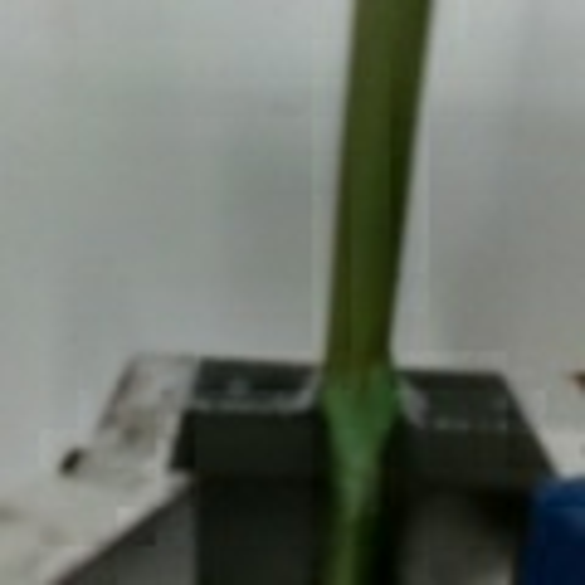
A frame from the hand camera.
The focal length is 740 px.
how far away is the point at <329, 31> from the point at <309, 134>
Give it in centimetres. 3.3 centimetres
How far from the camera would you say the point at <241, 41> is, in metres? 0.249 metres
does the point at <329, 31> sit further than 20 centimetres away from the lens yes
